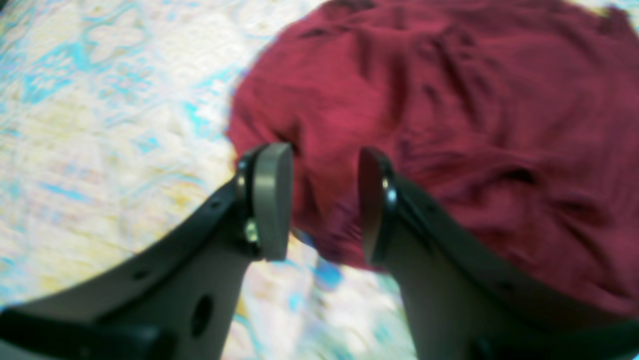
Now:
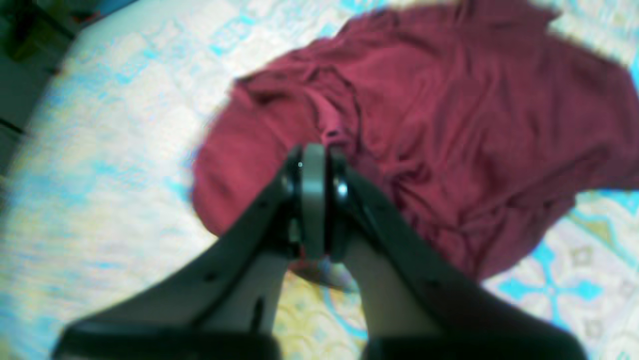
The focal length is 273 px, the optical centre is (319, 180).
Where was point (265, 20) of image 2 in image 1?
out of view
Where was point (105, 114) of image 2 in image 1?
out of view
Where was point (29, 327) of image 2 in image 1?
out of view
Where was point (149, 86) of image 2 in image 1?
out of view
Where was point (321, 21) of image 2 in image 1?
out of view
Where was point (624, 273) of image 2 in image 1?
out of view
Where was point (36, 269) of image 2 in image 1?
out of view
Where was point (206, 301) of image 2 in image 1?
on the gripper
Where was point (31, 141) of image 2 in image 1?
out of view
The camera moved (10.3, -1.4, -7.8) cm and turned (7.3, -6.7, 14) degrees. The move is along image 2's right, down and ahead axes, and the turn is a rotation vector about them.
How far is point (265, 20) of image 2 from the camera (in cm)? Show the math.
Same point in image 1: out of view, so can't triangulate
Estimated depth ≈ 45.4 cm
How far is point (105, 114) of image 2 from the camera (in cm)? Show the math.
Same point in image 1: out of view, so can't triangulate
Estimated depth ≈ 50.6 cm
